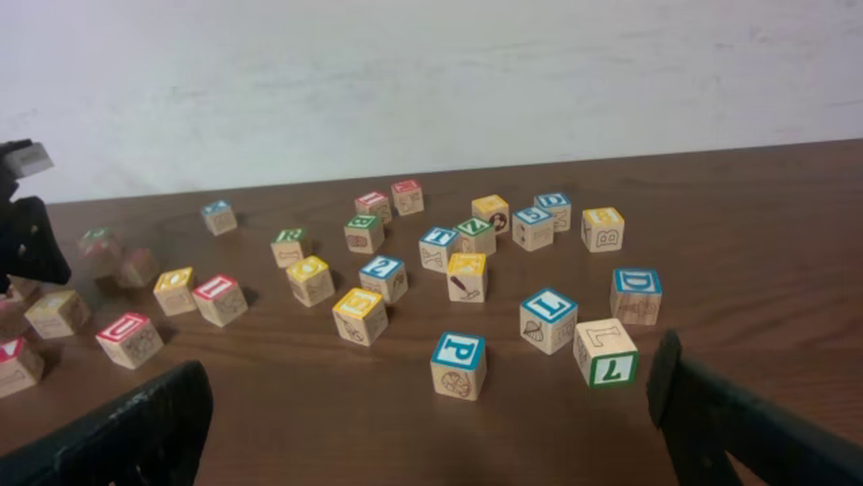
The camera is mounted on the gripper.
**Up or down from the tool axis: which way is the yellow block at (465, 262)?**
Go down.

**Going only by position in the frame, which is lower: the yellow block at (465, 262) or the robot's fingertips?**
In the frame, the robot's fingertips appear lower than the yellow block at (465, 262).

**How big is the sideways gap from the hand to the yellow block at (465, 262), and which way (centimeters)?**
3.1 cm right.

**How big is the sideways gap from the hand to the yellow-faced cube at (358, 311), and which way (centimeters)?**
5.4 cm left.

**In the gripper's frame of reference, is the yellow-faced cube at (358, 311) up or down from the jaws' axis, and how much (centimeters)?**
It's 11.7 cm down.

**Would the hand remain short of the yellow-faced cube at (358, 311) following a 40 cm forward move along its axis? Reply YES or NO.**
NO

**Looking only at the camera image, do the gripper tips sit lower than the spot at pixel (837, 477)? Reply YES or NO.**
NO.

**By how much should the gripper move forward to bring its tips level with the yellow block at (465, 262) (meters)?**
Looks like 0.257 m.

